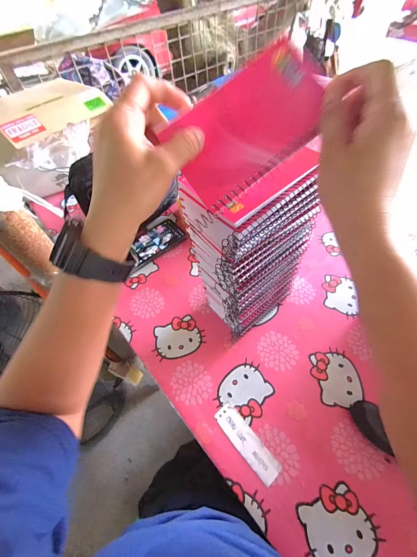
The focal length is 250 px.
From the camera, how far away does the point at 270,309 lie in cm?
46.0

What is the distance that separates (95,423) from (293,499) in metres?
1.04

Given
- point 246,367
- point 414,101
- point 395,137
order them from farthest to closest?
point 414,101 → point 246,367 → point 395,137

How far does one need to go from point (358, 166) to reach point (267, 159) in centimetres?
6.8

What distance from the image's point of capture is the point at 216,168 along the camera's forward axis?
0.21 meters

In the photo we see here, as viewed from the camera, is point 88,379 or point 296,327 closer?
point 88,379

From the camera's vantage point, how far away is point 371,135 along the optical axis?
161 millimetres

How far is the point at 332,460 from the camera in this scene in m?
0.34

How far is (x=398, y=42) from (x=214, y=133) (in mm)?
2067

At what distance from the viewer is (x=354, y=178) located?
173mm

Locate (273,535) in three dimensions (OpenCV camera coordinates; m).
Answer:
(0.078, 0.308, 0.302)

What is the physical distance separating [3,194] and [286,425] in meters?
0.51

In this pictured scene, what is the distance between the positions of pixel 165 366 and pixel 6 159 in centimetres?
57.7

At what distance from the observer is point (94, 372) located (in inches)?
10.95

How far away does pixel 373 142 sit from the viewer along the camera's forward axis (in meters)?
0.16

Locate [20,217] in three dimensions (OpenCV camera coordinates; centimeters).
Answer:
(-26.7, -8.7, 35.9)

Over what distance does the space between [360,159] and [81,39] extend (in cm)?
95.2

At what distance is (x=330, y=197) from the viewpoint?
18.7 cm

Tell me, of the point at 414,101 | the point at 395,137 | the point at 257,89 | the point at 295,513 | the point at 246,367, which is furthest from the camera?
the point at 414,101

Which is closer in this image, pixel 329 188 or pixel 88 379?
pixel 329 188

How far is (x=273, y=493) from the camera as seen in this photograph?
32.4 centimetres

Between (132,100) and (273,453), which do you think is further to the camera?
(273,453)

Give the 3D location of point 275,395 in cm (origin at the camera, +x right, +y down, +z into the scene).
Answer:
(10.3, 18.0, 38.7)
